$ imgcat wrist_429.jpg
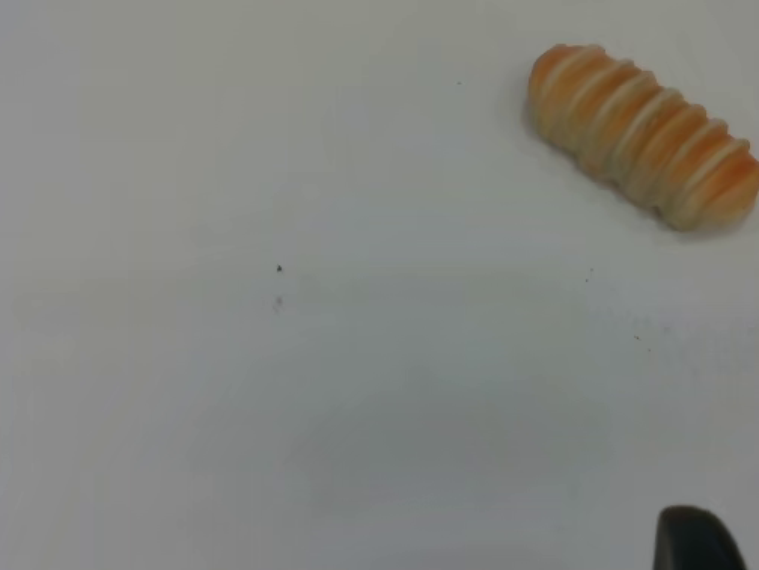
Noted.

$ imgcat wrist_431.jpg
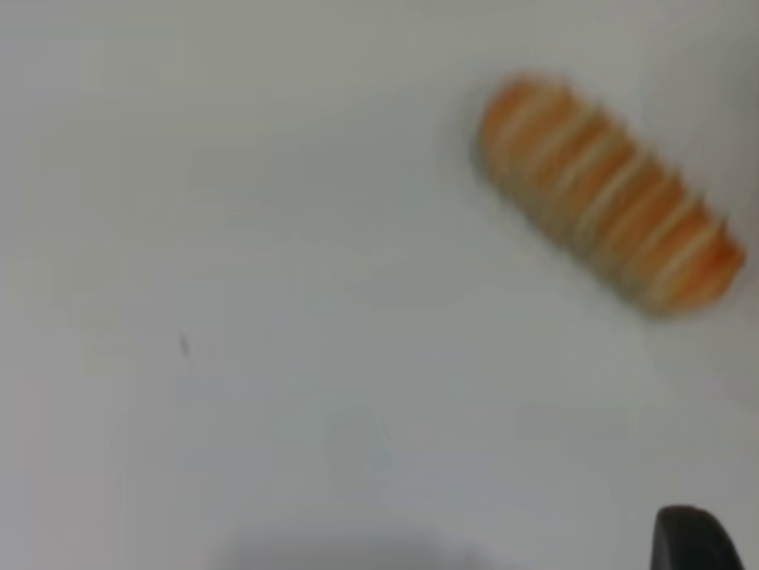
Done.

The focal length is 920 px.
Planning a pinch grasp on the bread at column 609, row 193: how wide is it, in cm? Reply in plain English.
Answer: The breadth of the bread at column 609, row 193 is about 6.2 centimeters.
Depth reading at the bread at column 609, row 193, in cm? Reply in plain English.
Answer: From the look of it, the bread at column 609, row 193 is 43.0 centimeters from the camera.
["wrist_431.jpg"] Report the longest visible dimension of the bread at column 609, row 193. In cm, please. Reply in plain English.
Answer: In real life, the bread at column 609, row 193 is about 14.4 centimeters long.
